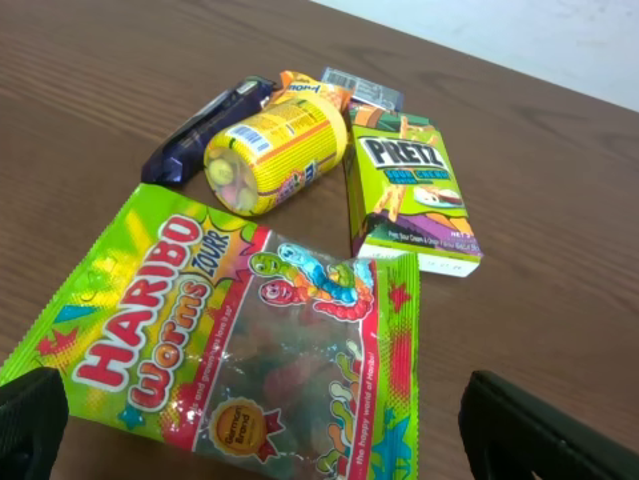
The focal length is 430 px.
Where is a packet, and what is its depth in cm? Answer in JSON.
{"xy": [225, 340], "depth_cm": 20.8}
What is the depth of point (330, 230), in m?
0.297
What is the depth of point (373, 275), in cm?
25.3
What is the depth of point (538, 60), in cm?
53.5
